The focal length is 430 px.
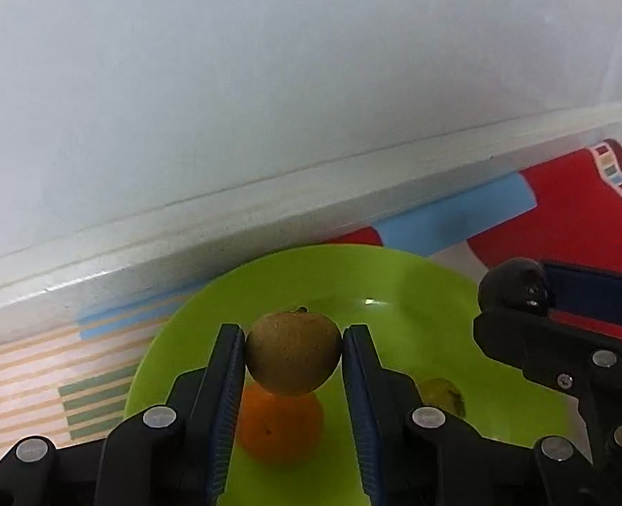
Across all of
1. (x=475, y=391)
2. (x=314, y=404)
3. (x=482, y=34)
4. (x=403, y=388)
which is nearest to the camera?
(x=403, y=388)

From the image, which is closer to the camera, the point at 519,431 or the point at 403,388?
the point at 403,388

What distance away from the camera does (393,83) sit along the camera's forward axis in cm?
23.4

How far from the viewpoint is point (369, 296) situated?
24.5cm

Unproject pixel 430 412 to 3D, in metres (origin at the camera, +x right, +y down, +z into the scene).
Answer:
(0.024, 0.032, 0.081)

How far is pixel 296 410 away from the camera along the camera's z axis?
0.171m

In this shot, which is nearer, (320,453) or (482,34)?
(320,453)

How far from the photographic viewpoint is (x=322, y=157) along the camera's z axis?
9.78 inches

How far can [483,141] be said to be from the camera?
12.06 inches

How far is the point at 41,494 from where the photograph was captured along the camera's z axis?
0.054m

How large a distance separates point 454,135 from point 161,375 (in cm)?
24.8

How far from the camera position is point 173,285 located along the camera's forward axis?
0.769 ft

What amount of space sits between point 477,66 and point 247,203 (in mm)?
179

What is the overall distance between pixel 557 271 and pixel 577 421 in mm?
134

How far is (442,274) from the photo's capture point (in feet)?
0.825

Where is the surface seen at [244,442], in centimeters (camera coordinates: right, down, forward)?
(-2.7, 8.0, 16.8)

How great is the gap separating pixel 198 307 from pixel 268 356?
12.3 cm

